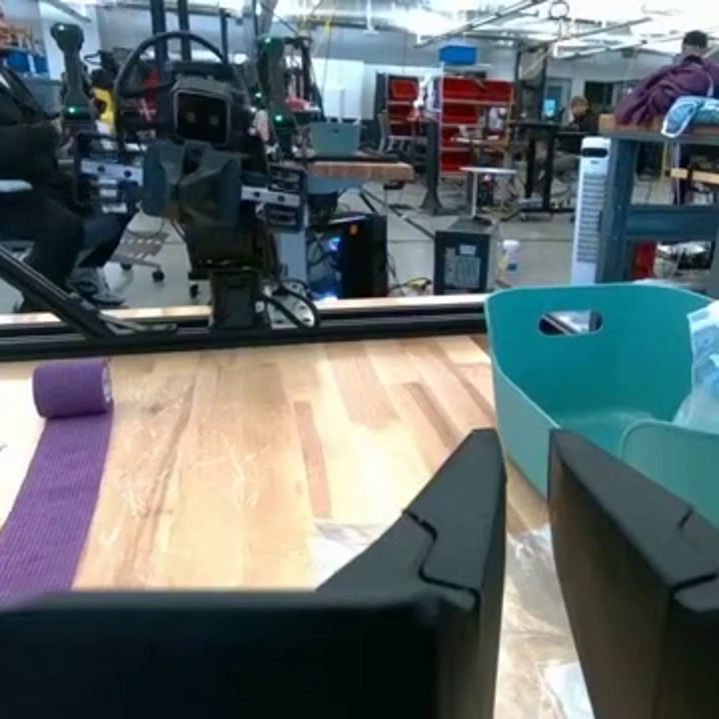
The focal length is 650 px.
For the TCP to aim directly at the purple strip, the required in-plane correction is two hundred fifty-one millimetres to the left and one hundred eighty-two millimetres down.
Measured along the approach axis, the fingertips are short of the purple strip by two hundred millimetres.
